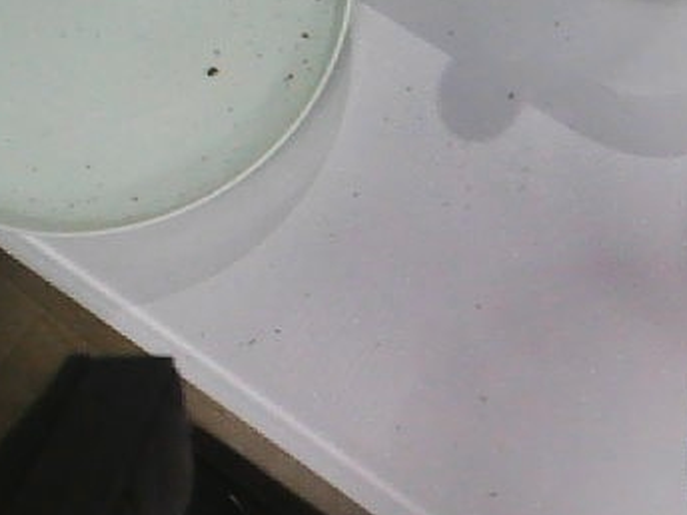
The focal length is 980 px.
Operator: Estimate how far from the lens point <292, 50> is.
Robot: Point <292, 50> sits about 35.8 centimetres away.
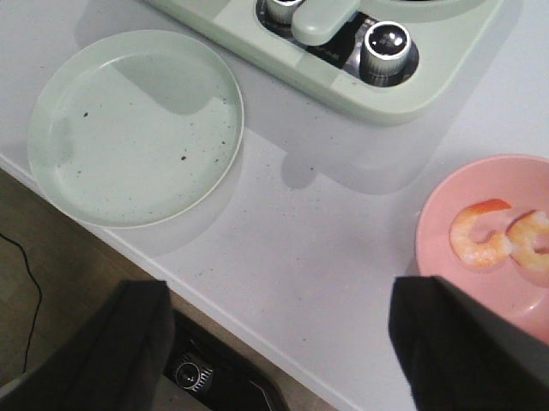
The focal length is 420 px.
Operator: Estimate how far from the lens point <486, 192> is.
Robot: Point <486, 192> sits about 30.9 centimetres away.
